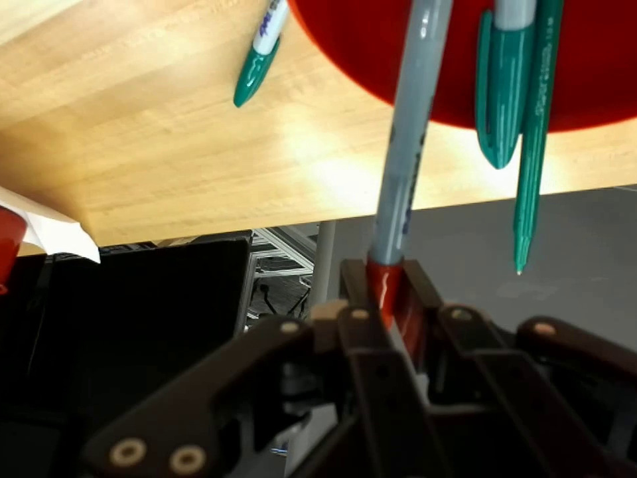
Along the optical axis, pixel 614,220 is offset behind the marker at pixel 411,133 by 147.9cm.
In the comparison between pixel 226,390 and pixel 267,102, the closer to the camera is pixel 226,390.
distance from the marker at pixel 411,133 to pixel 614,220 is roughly 174.3cm
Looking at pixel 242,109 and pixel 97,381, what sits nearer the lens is pixel 242,109.
